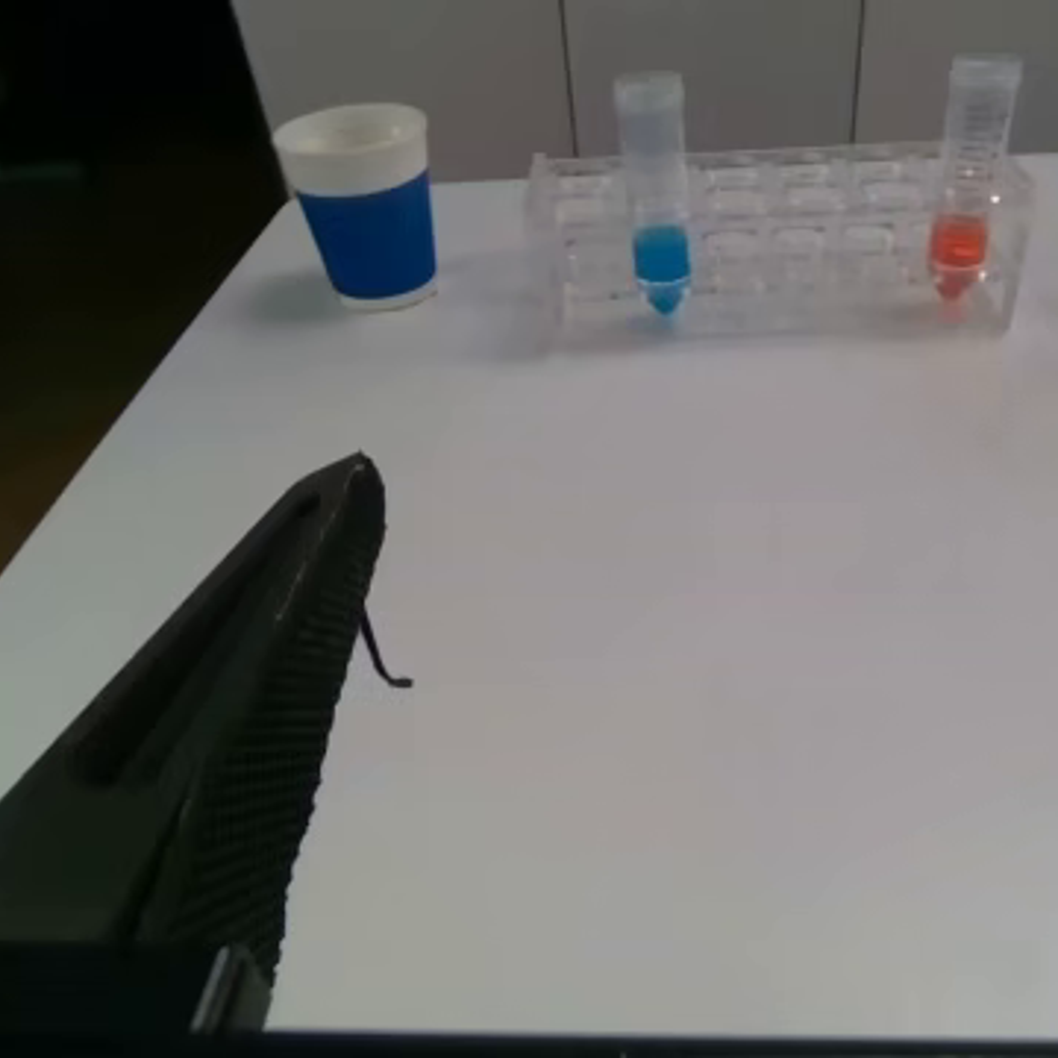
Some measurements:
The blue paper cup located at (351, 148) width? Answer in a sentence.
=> Measured across, the blue paper cup located at (351, 148) comes to 65 millimetres.
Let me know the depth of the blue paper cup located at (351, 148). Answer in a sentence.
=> The camera sees the blue paper cup located at (351, 148) at a depth of 456 millimetres.
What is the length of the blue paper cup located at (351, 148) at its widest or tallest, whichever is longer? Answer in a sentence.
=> Physically, the blue paper cup located at (351, 148) is about 106 millimetres in length.
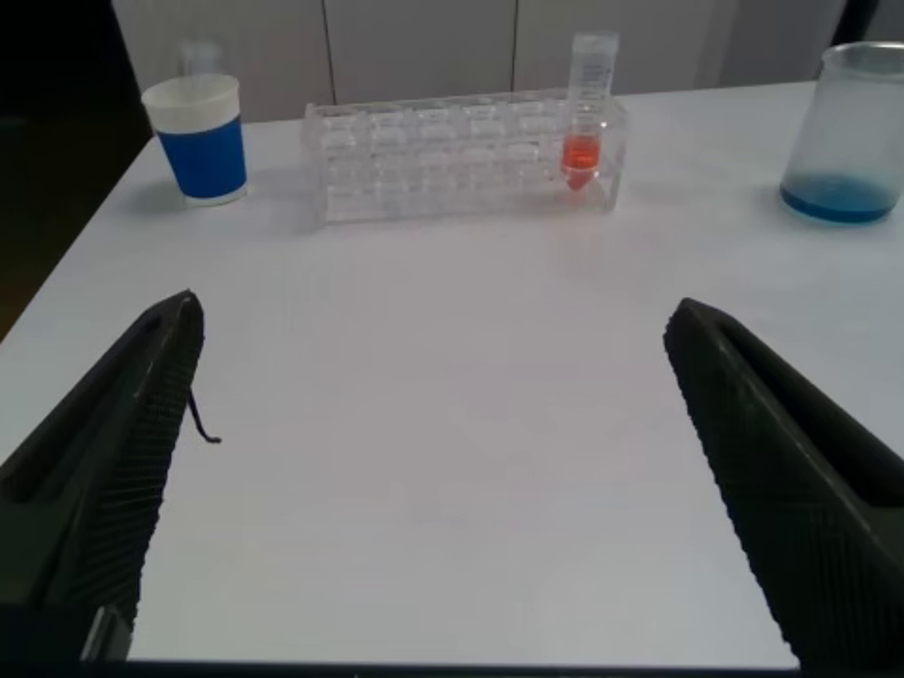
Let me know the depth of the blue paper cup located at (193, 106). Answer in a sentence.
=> The camera sees the blue paper cup located at (193, 106) at a depth of 467 millimetres.
